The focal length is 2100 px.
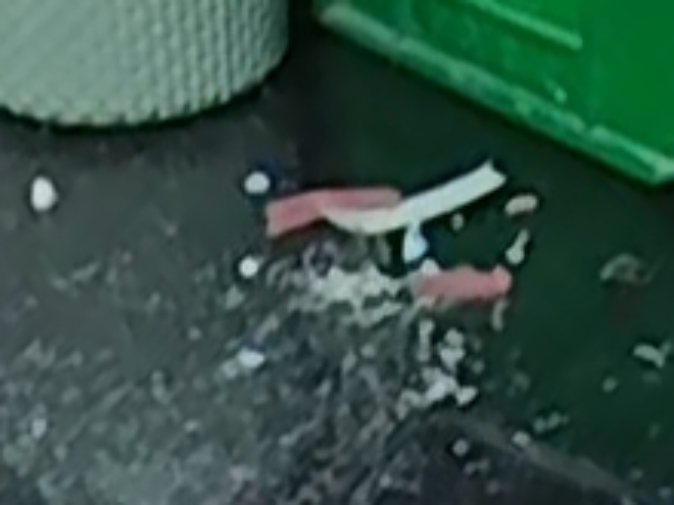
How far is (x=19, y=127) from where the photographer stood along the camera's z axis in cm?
55.6

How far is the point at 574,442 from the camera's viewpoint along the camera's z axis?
16.40 inches

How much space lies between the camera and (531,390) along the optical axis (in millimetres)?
433

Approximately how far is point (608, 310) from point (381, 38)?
0.151m

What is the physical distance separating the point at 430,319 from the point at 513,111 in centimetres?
10.3

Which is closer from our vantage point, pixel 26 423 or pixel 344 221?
pixel 26 423

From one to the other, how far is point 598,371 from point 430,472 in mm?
48

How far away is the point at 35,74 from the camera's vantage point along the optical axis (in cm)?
54.4

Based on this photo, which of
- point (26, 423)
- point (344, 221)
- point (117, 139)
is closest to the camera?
point (26, 423)

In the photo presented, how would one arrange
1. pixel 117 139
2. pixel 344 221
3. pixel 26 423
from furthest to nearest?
pixel 117 139 → pixel 344 221 → pixel 26 423

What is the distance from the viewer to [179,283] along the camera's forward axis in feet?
1.571

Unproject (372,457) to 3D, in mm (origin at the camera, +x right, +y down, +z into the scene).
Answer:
(7, 40, 416)

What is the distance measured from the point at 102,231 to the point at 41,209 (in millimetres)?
20

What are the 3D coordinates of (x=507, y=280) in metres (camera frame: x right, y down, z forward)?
(0.038, 0.006, 0.470)

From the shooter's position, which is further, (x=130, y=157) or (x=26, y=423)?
(x=130, y=157)

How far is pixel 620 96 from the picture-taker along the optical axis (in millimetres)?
510

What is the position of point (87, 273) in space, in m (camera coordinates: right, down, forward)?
(-0.056, 0.005, 0.485)

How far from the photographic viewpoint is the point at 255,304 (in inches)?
18.45

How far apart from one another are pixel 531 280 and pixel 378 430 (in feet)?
0.213

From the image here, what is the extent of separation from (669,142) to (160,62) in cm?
13.0

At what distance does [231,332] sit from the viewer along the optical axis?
0.459 metres

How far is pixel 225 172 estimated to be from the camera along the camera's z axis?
52.4 cm
